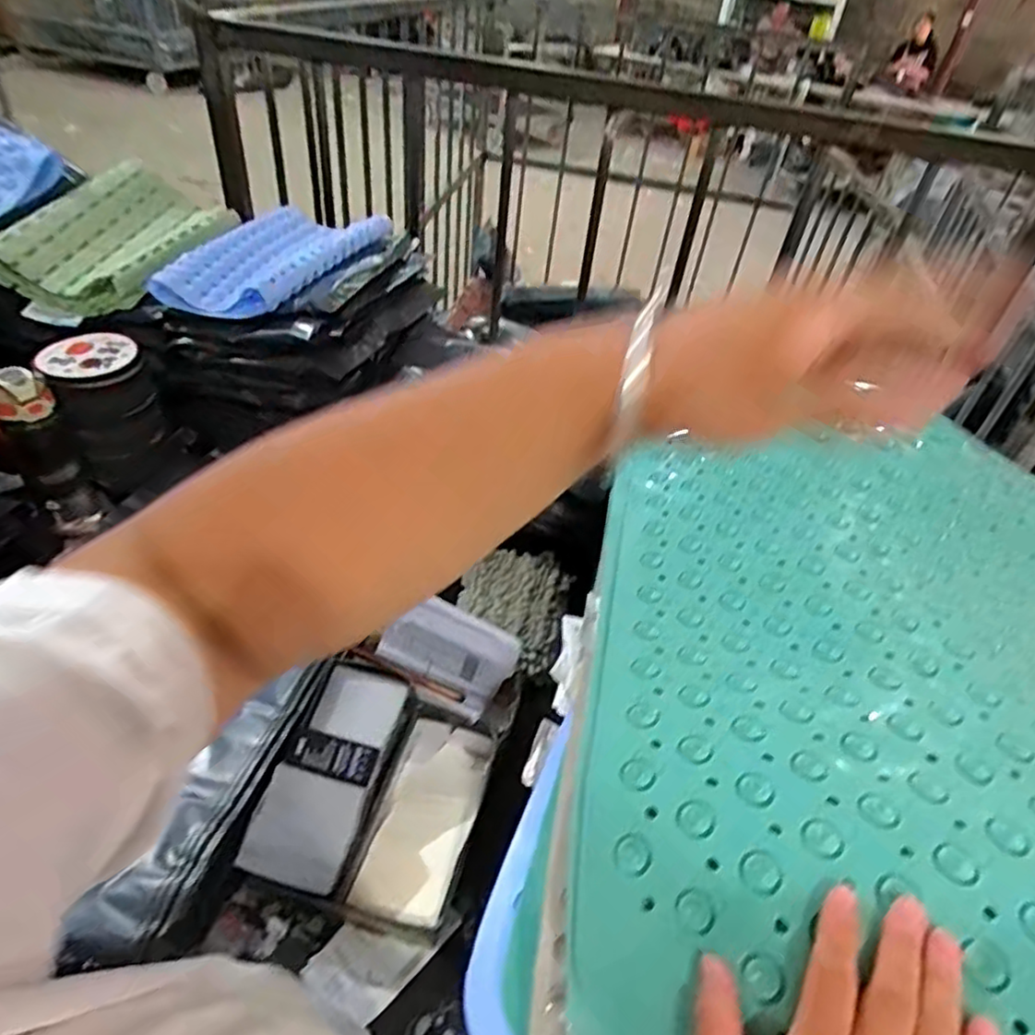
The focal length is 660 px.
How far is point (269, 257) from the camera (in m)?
1.058
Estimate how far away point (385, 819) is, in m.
0.636
